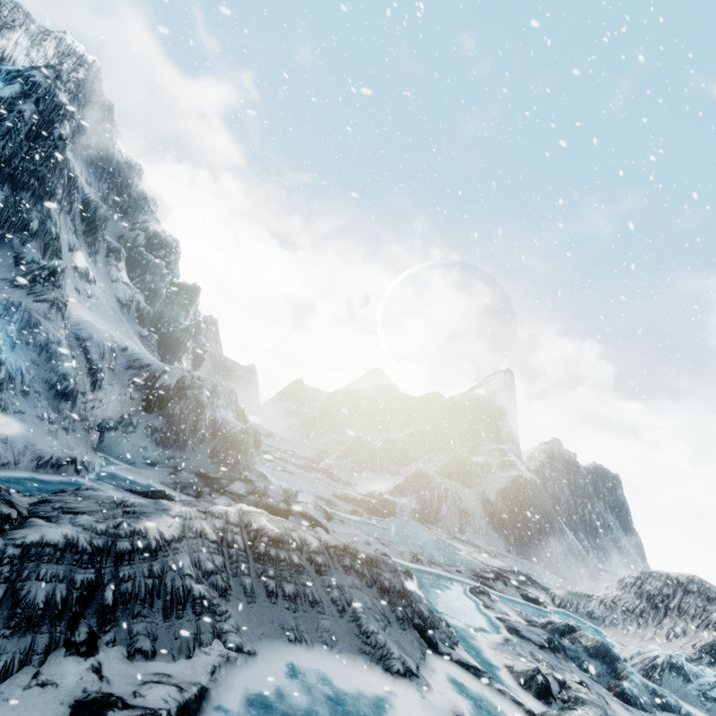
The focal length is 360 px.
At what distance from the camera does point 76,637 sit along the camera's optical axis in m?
5.21

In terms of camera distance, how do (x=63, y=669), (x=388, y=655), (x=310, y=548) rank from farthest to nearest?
(x=310, y=548) > (x=388, y=655) > (x=63, y=669)

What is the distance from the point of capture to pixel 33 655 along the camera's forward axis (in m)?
4.75

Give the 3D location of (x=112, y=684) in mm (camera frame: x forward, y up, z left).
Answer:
(4800, -4330, 3242)

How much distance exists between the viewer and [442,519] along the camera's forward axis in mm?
43608

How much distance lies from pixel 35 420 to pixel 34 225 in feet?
48.3

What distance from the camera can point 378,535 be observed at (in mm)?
25159

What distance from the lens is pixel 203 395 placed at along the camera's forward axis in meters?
21.9

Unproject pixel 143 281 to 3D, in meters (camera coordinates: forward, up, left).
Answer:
(33.61, 7.10, 19.89)

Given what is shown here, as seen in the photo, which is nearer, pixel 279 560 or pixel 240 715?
pixel 240 715

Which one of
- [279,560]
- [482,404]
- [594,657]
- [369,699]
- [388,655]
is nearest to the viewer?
[369,699]

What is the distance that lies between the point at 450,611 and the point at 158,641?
13.1 metres

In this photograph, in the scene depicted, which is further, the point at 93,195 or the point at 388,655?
the point at 93,195

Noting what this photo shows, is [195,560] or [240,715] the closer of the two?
[240,715]

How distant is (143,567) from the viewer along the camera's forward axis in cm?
672

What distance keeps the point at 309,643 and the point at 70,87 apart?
44.9 m

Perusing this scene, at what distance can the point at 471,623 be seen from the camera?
14.6 m

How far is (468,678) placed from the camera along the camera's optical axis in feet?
31.0

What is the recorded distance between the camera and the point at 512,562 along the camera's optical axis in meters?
37.1

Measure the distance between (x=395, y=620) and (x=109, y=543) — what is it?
7.62 m

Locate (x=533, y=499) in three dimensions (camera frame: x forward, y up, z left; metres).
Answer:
(48.42, -18.98, -23.53)

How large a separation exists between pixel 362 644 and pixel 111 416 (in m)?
16.0

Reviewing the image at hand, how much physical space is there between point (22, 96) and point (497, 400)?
7470 cm
